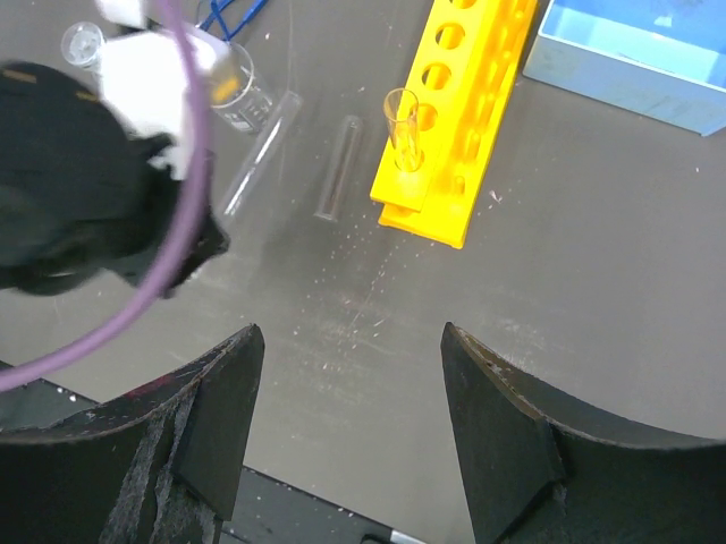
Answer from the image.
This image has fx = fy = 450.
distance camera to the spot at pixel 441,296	401 mm
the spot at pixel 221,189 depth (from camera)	435 mm
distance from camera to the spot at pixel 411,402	398 mm
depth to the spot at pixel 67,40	370 mm
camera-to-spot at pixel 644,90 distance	348 mm
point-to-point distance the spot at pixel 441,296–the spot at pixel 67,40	388 mm
